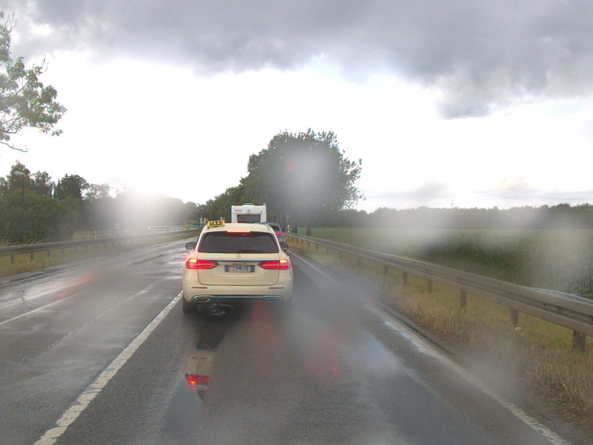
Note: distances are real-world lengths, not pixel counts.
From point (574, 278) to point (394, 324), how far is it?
1395cm

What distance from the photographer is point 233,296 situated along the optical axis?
31.1 ft

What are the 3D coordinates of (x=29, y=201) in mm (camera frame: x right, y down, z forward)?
(-25719, -1943, 59790)

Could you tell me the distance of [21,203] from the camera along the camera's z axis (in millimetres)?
59216

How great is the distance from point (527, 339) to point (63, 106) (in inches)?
1141

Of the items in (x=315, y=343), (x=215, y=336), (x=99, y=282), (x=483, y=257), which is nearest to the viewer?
(x=315, y=343)

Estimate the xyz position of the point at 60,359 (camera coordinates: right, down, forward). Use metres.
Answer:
(-2.61, 1.44, 6.90)

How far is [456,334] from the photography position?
27.7 ft

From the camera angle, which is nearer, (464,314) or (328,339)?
(328,339)

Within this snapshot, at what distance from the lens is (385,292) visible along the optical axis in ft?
44.0

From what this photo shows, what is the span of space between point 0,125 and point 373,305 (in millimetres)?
21346

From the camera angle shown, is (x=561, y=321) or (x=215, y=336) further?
(x=215, y=336)

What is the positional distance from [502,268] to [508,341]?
2174cm

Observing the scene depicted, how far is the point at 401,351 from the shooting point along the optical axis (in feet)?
25.1

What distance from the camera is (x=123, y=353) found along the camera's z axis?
7248mm

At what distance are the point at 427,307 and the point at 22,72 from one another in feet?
73.1

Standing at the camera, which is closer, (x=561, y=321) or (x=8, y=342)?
(x=561, y=321)

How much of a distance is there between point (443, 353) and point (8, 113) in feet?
87.1

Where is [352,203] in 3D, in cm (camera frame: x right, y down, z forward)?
(567, -188, 6458)

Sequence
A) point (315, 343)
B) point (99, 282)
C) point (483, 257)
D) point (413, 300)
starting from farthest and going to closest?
point (483, 257), point (99, 282), point (413, 300), point (315, 343)

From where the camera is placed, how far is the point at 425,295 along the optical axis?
1184 centimetres

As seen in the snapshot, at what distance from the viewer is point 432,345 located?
26.1 feet

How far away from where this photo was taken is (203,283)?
31.4 ft
